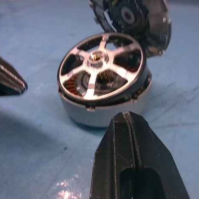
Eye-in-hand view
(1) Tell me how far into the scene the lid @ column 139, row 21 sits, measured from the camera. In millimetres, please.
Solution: about 143 millimetres
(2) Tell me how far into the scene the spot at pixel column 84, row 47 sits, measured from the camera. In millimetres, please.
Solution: about 165 millimetres
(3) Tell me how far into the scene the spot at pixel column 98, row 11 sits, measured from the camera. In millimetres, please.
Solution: about 165 millimetres
